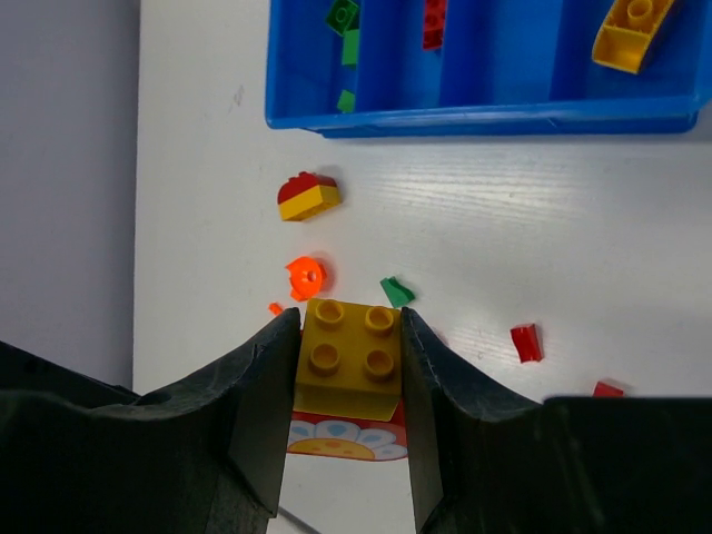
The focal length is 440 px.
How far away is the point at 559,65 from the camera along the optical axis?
0.987ft

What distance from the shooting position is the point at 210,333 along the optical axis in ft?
2.069

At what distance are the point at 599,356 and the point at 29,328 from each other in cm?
77.8

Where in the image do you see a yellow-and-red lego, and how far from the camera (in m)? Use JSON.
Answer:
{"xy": [352, 356], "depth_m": 0.128}

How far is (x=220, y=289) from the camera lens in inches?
24.03

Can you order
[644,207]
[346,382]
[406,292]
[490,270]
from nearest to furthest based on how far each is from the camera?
1. [346,382]
2. [644,207]
3. [490,270]
4. [406,292]

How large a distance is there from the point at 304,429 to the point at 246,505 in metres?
0.066

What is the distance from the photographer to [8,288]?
64.1 centimetres

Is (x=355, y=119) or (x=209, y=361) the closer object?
(x=355, y=119)

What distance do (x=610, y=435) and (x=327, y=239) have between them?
470 mm

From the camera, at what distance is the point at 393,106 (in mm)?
427

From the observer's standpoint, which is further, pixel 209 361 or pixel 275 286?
pixel 209 361

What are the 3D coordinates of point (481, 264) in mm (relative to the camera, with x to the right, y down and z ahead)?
(105, -1, 396)

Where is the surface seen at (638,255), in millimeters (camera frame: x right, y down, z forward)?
(206, -7, 326)

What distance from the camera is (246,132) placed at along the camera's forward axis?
22.08 inches

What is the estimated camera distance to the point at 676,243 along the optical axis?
0.312m

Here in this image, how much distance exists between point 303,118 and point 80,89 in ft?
1.642

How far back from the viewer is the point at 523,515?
3.8cm
